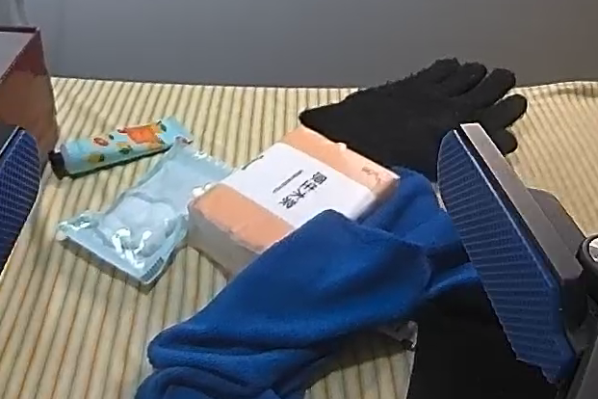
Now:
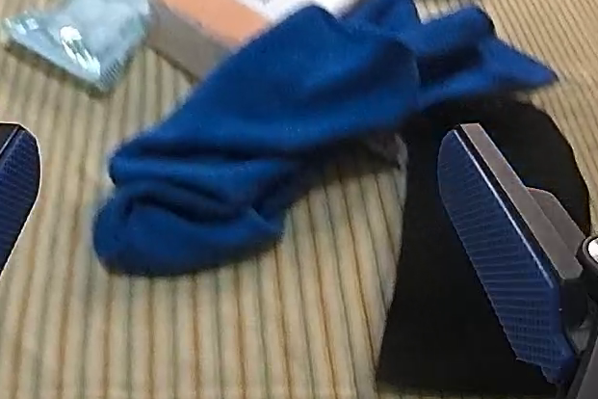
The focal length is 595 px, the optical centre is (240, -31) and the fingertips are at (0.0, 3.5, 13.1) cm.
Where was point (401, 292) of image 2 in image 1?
out of view
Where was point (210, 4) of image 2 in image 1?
[240, 213]
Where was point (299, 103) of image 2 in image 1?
[317, 300]
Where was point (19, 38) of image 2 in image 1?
[75, 236]
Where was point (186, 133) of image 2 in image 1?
[215, 327]
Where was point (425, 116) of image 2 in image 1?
[434, 302]
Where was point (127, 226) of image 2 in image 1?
out of view
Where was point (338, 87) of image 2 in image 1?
[351, 285]
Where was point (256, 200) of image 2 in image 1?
[275, 384]
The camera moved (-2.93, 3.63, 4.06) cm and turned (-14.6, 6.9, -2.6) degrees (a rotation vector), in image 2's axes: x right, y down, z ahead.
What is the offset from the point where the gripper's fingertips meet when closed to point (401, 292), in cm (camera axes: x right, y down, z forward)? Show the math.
Same point in image 1: out of view, so can't triangulate
Estimated depth ~ 21.5 cm
Right of the camera ~ 6.7 cm
Down from the camera ~ 13.4 cm
From the fingertips = (right, down, depth) - fingertips = (6.7, 13.4, 21.5) - (0.0, 3.5, 13.1) = (6.7, 9.9, 8.4) cm
Between the fingers? no
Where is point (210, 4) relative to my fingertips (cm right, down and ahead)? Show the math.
Same point in image 1: (240, 213)
Lens distortion: noticeable, but triangulation still works here
Corrected for the turn = (240, 213) rotated by (14.6, -6.9, 2.6) degrees = (163, 49)
Shift in x = 163 - 210 = -47 px
Pixels from centre = 163 - 240 = -77 px
Depth = (focal length * move right - pixels from centre * move ahead) / shift = (595 * (-2.93) - (-77) * 4.06) / (-47) = (-1743.35 - (-312.62)) / (-47) = -1430.73 / (-47) = 30.4 cm
Right of the camera = (x - centre x) * depth / focal length = (210 - 240) * 30.4 / 595 = -1.5 cm
Down from the camera = (y - centre y) * depth / focal length = (4 - (-31)) * 30.4 / 595 = 1.8 cm
From the fingertips = (right, down, depth) - fingertips = (-1.5, 1.8, 30.4) - (0.0, 3.5, 13.1) = (-1.5, -1.7, 17.3) cm
Between the fingers? no
